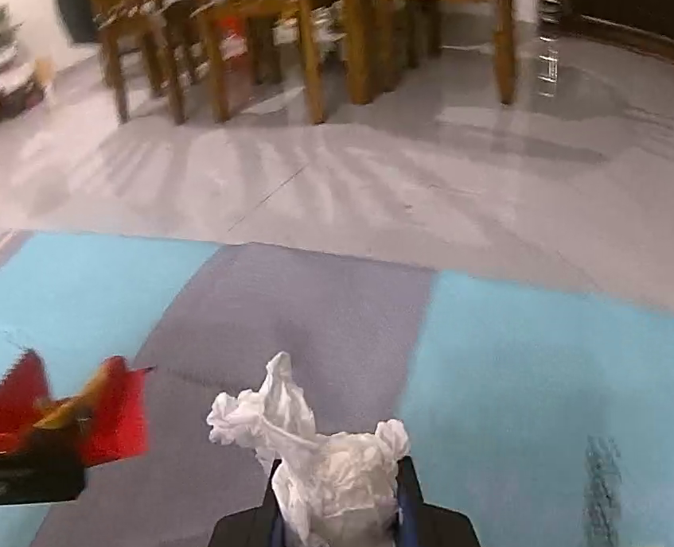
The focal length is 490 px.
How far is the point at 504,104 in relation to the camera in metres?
1.490

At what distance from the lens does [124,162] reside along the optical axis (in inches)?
54.68

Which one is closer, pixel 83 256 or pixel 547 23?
pixel 83 256

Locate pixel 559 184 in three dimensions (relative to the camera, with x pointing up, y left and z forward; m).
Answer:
(0.222, -0.514, 1.057)

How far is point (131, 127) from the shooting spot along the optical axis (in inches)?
65.20

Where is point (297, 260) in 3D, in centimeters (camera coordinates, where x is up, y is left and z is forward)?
(1.0, 2.8, 34.7)

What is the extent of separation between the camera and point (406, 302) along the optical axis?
12.10 inches

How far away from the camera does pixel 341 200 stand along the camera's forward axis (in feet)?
3.421

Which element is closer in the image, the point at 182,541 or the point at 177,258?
the point at 182,541

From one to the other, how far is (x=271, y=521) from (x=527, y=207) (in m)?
0.997

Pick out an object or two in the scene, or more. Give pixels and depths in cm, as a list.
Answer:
- crumpled white tissue (334, 478): 10.5 cm

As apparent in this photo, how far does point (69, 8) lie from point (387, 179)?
195.5cm

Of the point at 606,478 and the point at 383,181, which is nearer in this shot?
the point at 606,478

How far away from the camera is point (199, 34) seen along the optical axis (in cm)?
140.2

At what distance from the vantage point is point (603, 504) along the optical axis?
190 mm

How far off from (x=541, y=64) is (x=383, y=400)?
2.156 metres

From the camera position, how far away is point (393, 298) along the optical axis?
1.020 ft

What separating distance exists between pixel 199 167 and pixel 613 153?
112.8 centimetres
